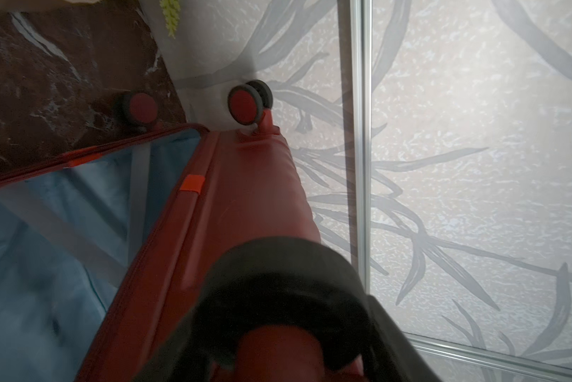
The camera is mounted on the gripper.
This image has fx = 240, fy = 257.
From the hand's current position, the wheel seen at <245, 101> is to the left.
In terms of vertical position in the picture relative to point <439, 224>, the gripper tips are further down.
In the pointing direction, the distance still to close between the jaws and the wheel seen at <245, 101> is 32.2 cm.
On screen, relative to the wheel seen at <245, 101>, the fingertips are lower.
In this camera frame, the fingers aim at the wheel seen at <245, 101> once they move up.
